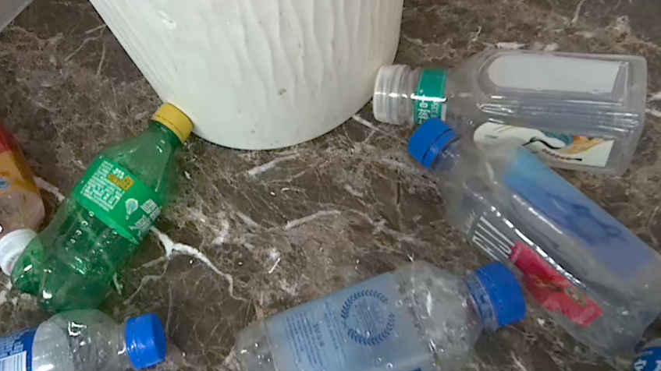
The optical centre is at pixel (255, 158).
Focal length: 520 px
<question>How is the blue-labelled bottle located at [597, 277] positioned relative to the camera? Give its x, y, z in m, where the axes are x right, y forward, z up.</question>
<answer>(0.175, 0.272, -0.056)</answer>
